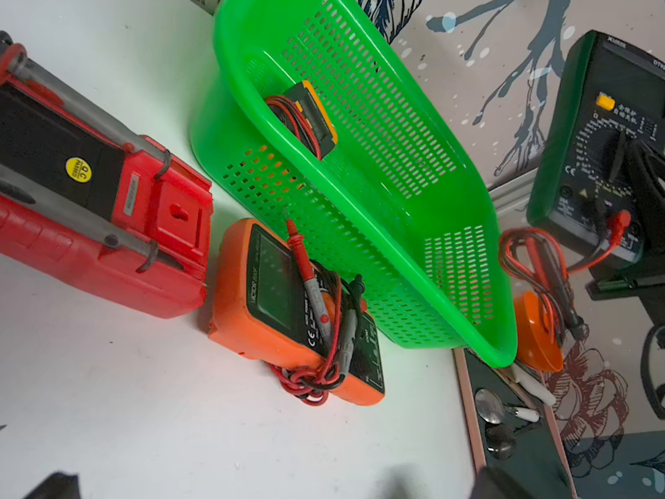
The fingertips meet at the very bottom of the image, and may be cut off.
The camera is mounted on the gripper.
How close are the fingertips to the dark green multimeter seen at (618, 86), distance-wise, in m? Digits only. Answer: 0.388
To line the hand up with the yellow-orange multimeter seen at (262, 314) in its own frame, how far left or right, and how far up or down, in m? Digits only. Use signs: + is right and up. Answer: -0.009, -0.055
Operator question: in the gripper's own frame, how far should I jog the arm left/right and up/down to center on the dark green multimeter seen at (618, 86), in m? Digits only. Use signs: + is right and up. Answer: 0.266, 0.051
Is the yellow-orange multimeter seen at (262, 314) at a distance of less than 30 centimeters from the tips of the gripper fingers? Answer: yes
